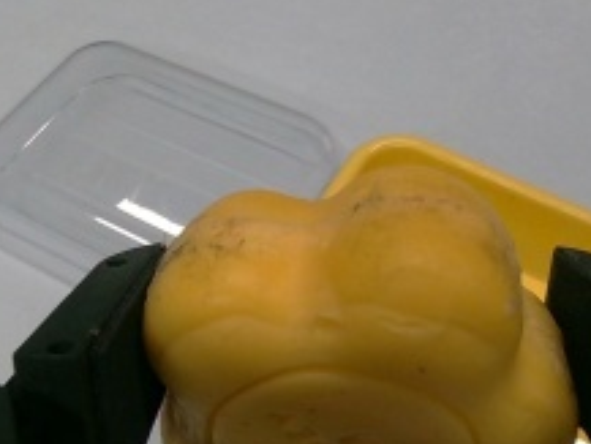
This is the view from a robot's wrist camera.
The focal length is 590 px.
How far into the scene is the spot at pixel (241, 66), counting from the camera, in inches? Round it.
11 inches
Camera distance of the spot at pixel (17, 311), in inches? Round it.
9 inches
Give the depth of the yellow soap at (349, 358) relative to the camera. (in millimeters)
65 millimeters
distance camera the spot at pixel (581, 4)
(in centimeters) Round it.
31 centimeters
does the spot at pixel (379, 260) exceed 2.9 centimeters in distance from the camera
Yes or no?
Yes
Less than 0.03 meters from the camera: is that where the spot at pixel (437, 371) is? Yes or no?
No
